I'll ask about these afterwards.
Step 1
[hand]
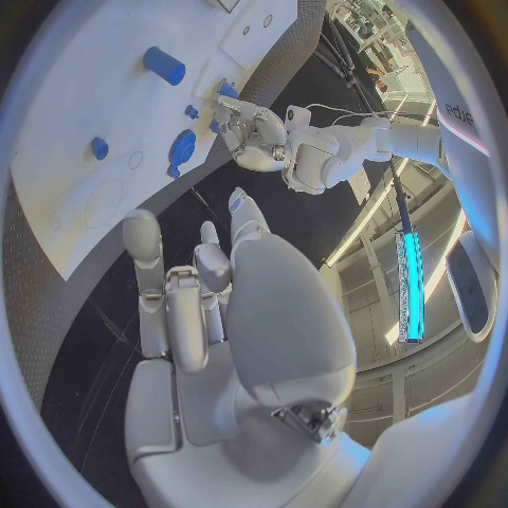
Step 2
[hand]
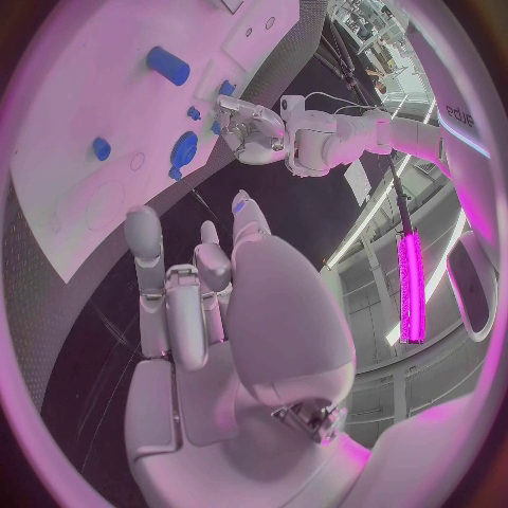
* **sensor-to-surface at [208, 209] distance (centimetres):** 107.9
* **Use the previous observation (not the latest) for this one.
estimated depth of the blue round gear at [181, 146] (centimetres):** 20.3
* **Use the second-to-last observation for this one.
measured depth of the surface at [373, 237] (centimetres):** 274.3
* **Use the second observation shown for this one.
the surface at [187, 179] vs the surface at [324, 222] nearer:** surface at [187, 179]
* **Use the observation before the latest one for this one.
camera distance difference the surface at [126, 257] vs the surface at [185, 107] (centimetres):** 39.9
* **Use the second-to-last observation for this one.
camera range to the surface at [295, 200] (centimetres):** 106.9
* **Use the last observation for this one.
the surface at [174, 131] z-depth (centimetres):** 17.1
